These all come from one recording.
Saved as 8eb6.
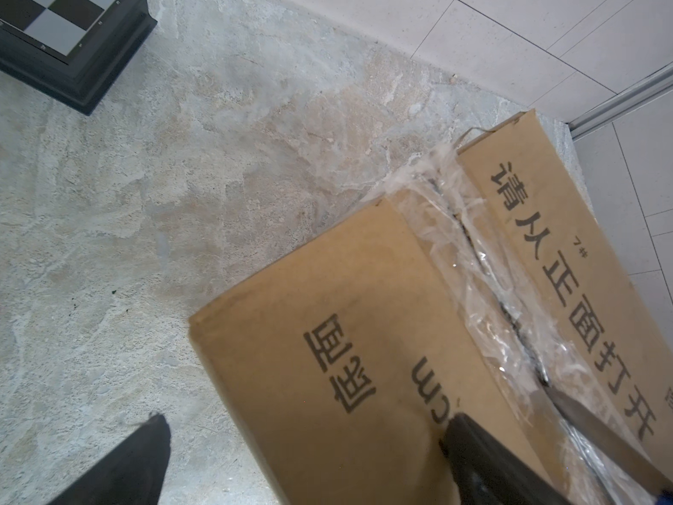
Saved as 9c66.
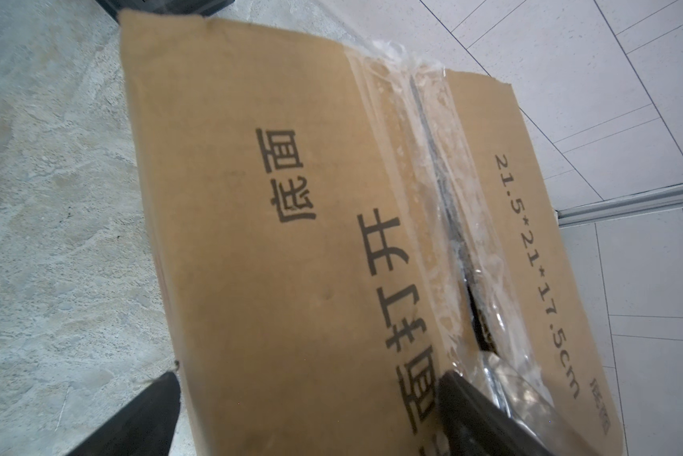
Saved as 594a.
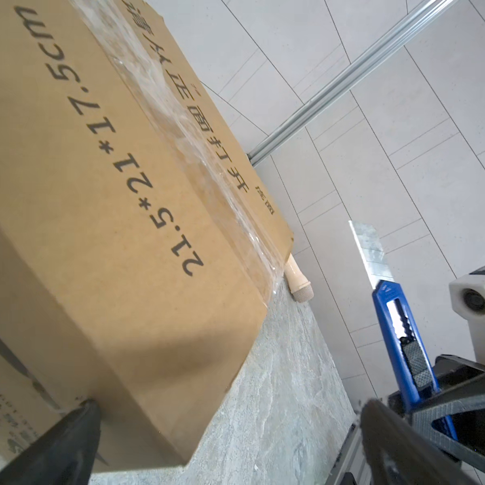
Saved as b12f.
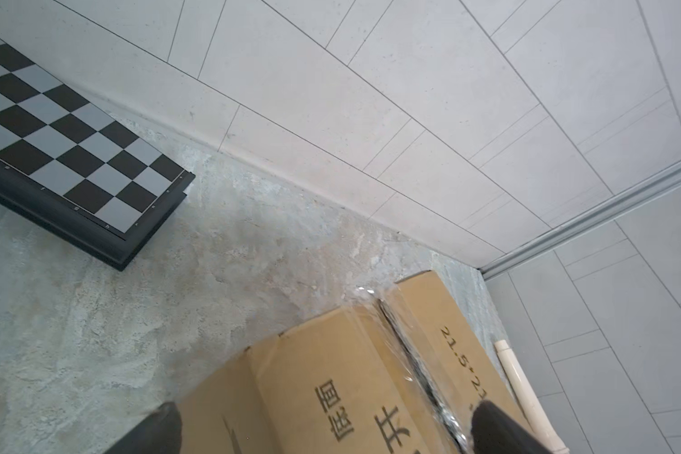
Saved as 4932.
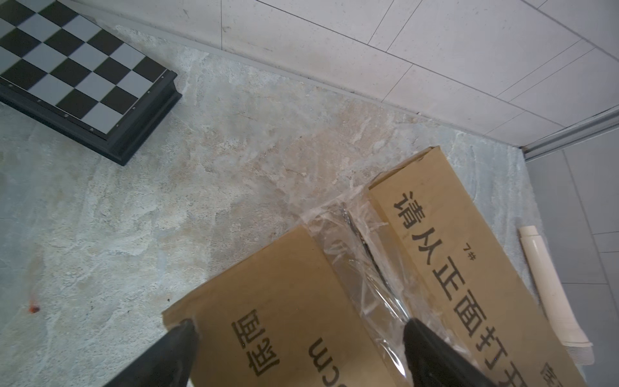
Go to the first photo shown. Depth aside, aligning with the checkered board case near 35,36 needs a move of 7.7 in left and 5.3 in up.
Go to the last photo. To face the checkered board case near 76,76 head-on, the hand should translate 9.8 in left and 4.0 in up.
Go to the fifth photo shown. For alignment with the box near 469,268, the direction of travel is right.
